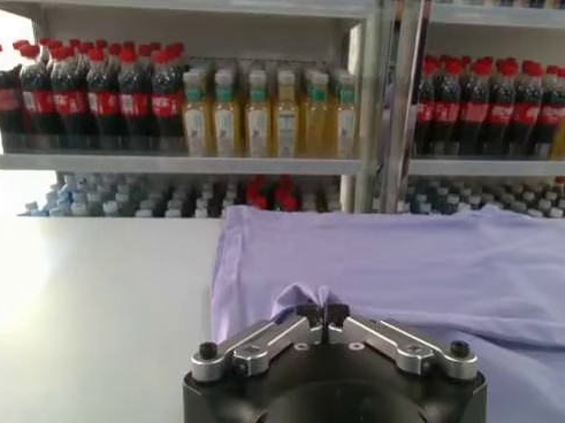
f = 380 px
farther object (the point at (x=259, y=275) | the point at (x=560, y=375)): point at (x=259, y=275)
sensor-to-point at (x=497, y=35) distance (metres): 1.17
closest between the point at (x=61, y=37) and the point at (x=199, y=268): point at (x=199, y=268)
sensor-to-point at (x=13, y=78) distance (metres): 0.87
measured depth of the point at (x=81, y=168) (metres): 0.92
